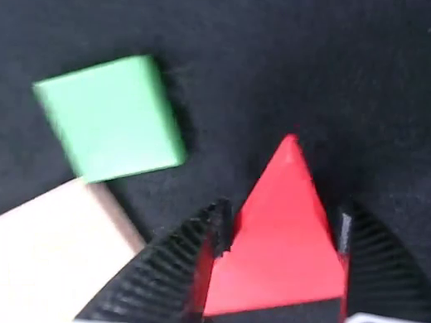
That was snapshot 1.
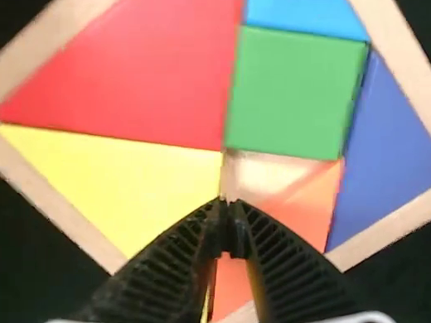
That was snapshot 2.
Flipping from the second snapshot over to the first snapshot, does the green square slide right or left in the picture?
left

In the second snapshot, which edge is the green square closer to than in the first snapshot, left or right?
right

